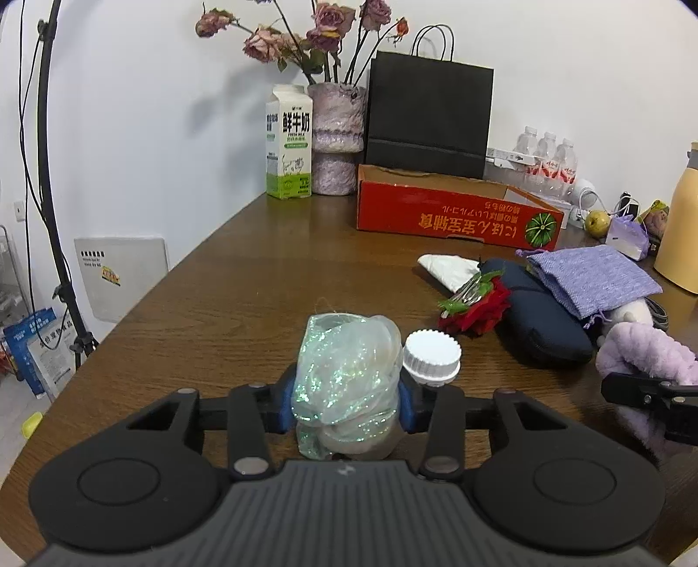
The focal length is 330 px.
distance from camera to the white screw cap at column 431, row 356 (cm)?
19.3
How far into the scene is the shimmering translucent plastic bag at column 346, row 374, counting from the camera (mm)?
121
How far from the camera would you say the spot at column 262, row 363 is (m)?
0.204
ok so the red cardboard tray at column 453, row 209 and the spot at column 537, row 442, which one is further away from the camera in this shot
red cardboard tray at column 453, row 209
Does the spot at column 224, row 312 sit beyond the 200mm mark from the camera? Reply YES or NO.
YES
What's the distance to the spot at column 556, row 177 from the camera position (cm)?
66.6
